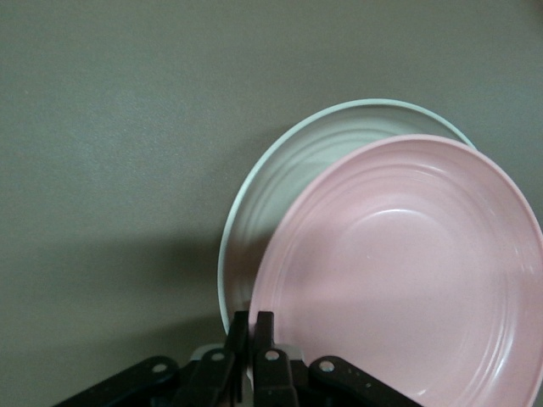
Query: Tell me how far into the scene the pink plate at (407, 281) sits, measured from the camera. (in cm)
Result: 19.2cm
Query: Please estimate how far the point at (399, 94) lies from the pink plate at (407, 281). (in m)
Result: 0.123m
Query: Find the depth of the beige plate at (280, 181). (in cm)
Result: 18.8cm
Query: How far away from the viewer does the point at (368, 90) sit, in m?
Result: 0.215m
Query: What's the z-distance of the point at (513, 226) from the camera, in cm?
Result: 19.1cm
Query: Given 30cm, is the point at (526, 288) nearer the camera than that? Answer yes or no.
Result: Yes
